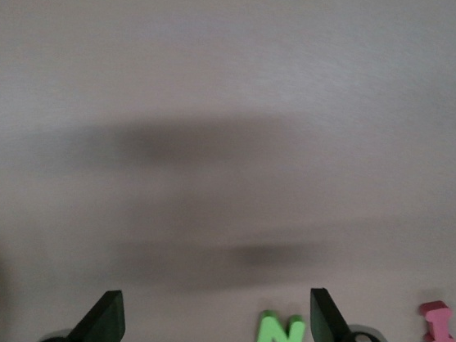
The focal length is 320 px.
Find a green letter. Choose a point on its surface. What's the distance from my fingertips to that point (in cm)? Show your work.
Where the fingertips would meet: at (217, 294), depth ≈ 16.4 cm
Green letter: at (288, 340), depth ≈ 22.3 cm
Ahead = object depth - fingertip depth = 22.3 - 16.4 = 5.9 cm
Right of the fingertips ≈ 4.6 cm
Down from the fingertips ≈ 5.5 cm
Distance = √(ahead² + right² + down²) = √(5.9² + 4.6² + 5.5²) = 9.3 cm
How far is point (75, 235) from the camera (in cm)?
21.7
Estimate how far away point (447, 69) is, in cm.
18.6
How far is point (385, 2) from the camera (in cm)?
18.0
